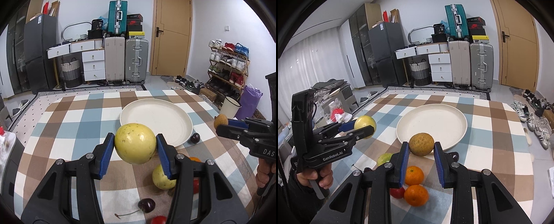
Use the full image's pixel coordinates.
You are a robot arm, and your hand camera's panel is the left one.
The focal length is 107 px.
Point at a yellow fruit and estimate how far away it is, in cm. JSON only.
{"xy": [135, 143], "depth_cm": 9.8}
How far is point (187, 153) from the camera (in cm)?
21.4
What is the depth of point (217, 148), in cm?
21.5
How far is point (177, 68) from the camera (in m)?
2.346
